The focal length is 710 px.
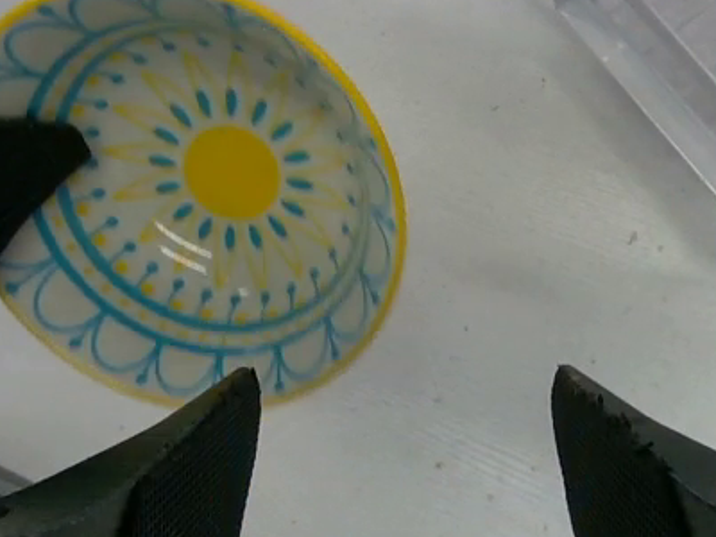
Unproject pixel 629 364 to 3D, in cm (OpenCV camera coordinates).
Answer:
(14.3, 5.0, 35.9)

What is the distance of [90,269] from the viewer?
0.752 ft

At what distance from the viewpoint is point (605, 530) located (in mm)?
108

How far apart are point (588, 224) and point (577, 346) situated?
6.5 cm

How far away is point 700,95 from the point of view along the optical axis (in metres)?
0.342

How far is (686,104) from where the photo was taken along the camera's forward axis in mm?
321

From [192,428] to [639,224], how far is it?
12.03 inches

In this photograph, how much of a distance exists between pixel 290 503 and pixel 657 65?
12.33 inches

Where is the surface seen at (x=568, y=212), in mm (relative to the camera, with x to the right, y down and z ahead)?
(112, -30, 369)

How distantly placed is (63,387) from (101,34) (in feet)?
1.005

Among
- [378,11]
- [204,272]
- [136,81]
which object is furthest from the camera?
[378,11]

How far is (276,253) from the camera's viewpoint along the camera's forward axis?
231mm

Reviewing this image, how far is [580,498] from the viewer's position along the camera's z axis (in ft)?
0.410

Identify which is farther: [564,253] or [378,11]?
[378,11]

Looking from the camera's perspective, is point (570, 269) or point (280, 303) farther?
point (570, 269)

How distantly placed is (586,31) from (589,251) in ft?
0.374

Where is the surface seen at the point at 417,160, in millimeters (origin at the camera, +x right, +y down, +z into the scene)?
(34, -60, 392)

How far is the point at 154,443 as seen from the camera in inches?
4.23

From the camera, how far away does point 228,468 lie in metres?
0.126

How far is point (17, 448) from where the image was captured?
1.496ft

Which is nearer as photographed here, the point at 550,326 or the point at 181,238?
the point at 181,238

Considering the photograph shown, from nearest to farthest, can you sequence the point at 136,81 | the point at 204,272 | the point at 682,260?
1. the point at 136,81
2. the point at 204,272
3. the point at 682,260

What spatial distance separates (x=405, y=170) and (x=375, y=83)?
0.053 meters
